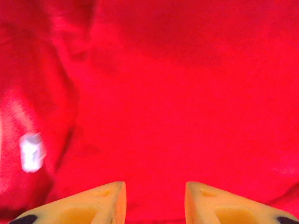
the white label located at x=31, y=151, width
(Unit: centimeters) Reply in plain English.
The white label located at x=31, y=151 is roughly 1.6 cm across.
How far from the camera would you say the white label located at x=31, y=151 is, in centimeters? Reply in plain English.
The white label located at x=31, y=151 has a depth from the camera of 15.1 cm.
